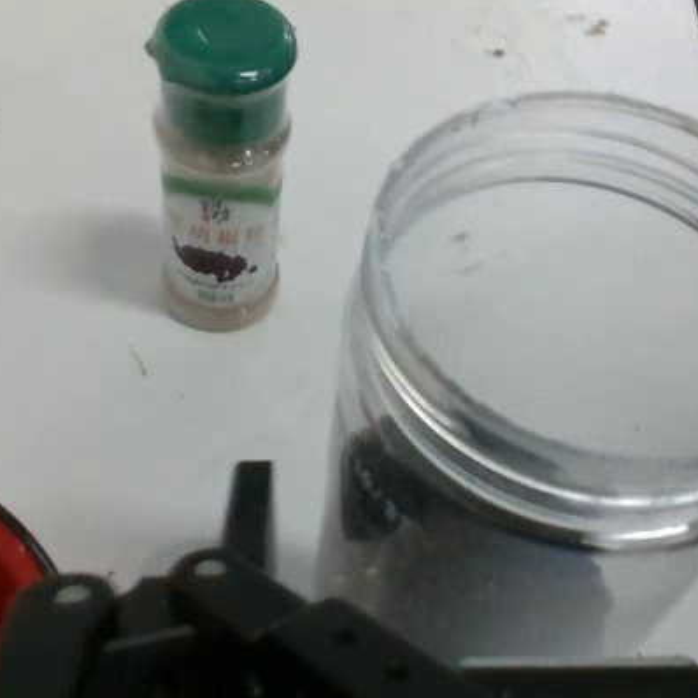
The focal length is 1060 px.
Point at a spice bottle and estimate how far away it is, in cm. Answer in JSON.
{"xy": [221, 46], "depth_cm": 26.7}
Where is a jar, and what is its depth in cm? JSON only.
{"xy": [497, 449], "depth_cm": 12.5}
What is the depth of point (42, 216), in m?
0.367
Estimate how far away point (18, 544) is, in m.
0.234
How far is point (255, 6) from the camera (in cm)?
27.6
